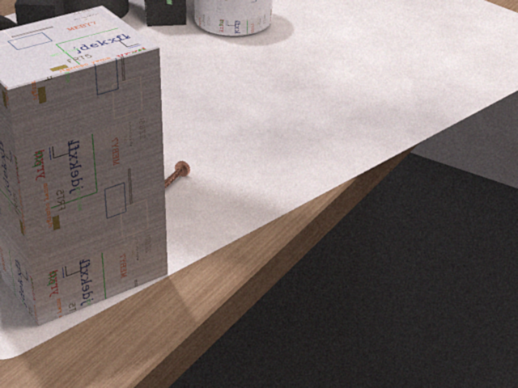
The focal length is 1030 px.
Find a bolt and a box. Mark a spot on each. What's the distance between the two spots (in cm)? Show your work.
Bolt: at (179, 171), depth ~ 75.8 cm
Box: at (80, 162), depth ~ 58.4 cm
Gap across the image ~ 4.2 cm
Depth gap = 75.8 - 58.4 = 17.4 cm
Straight-line distance = sqrt(gap across the image**2 + depth gap**2) = sqrt(4.2**2 + 17.4**2) = 17.9 cm
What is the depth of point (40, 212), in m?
0.584
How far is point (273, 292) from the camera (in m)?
2.025
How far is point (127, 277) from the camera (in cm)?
64.9
